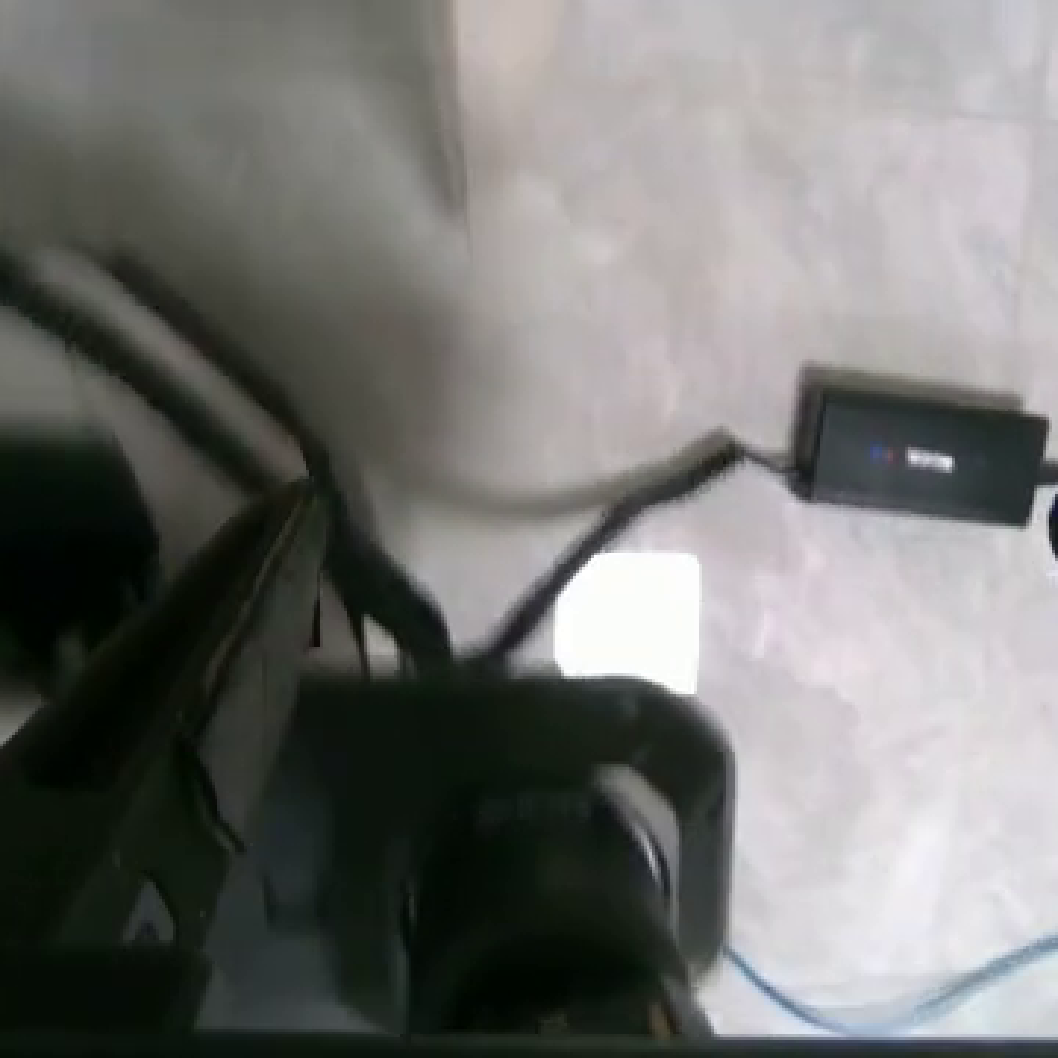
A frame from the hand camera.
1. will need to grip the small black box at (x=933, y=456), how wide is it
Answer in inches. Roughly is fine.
About 4in
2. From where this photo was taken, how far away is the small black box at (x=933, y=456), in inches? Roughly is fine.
About 32in
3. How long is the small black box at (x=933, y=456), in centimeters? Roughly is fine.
About 22cm
